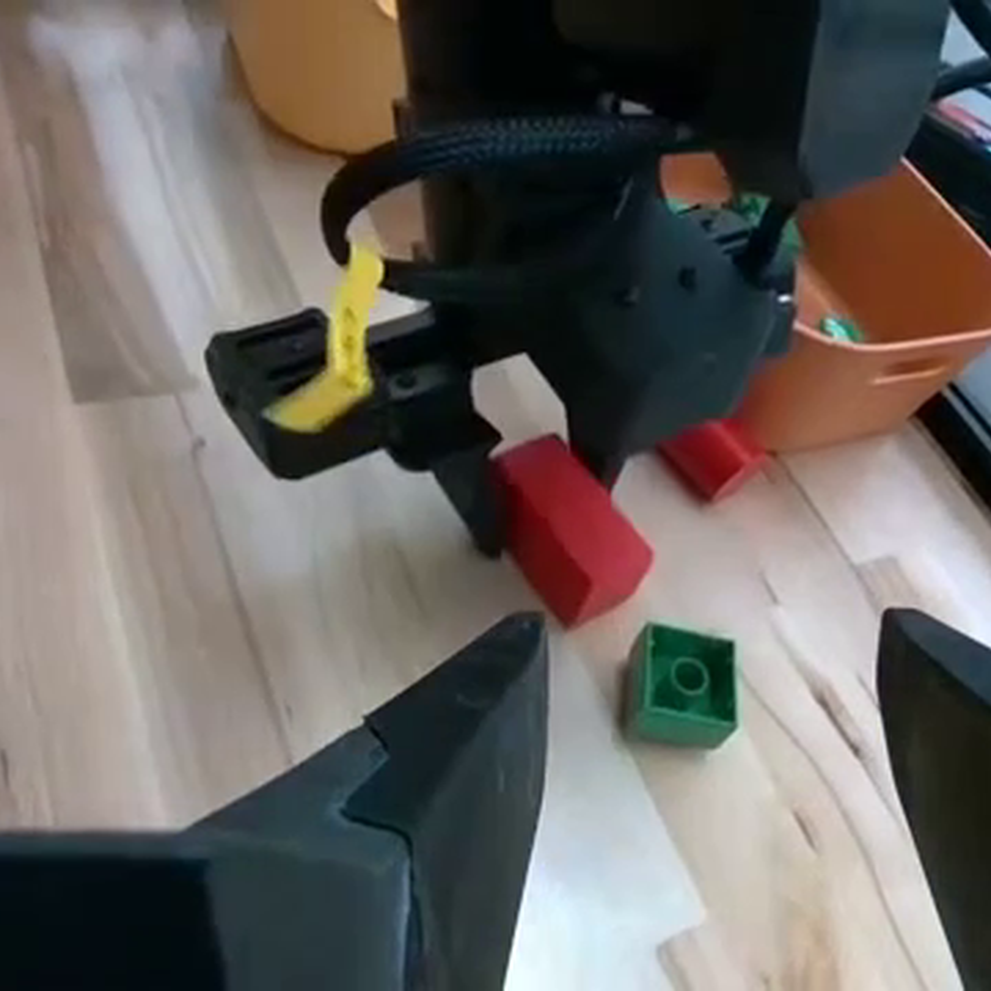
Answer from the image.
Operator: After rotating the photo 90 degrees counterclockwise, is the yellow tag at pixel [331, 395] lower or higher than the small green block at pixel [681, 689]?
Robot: Lower.
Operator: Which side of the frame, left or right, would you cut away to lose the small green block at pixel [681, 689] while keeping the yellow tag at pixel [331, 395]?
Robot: Right.
